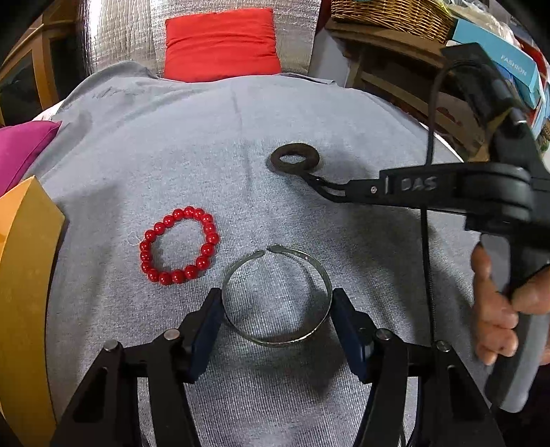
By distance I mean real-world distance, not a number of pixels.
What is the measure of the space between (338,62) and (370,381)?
1.18 metres

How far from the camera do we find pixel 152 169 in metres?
0.20

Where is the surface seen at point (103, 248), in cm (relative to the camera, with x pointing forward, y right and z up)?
(13.9, -14.4, -1.8)

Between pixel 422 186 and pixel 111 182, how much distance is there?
0.882ft

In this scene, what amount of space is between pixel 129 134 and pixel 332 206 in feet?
1.00

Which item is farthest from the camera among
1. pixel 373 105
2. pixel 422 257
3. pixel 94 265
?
pixel 373 105

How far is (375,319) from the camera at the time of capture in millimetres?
119

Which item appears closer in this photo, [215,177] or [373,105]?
[215,177]

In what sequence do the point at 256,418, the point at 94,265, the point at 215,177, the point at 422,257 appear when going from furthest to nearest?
the point at 215,177, the point at 422,257, the point at 94,265, the point at 256,418

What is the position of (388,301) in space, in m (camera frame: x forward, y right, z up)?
(0.127, 0.078, -0.052)

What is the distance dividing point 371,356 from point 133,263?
15.9 cm

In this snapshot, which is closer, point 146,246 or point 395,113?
point 146,246

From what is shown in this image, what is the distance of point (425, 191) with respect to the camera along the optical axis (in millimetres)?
79

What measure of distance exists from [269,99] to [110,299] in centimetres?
37.8

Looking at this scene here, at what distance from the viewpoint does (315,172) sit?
20.7 centimetres

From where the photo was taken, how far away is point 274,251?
146 mm

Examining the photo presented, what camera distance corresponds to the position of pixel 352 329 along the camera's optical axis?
0.08 m

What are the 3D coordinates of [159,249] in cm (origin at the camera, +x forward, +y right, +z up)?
(14.2, -8.5, -1.8)

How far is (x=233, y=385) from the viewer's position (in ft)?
0.30

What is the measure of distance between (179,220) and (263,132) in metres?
0.16

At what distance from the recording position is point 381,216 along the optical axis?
0.586 feet

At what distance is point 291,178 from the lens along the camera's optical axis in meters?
0.20

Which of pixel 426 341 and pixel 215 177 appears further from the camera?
pixel 215 177
